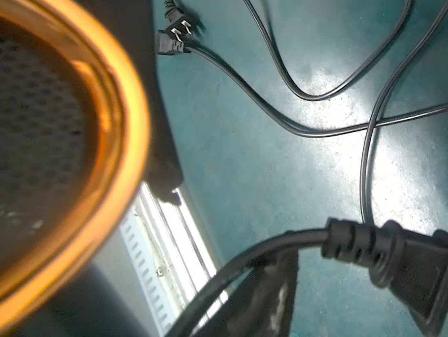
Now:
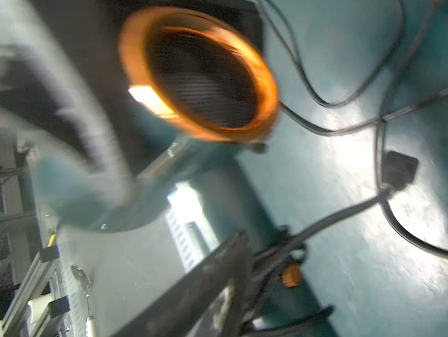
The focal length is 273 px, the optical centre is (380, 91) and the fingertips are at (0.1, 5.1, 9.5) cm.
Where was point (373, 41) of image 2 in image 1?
[370, 20]
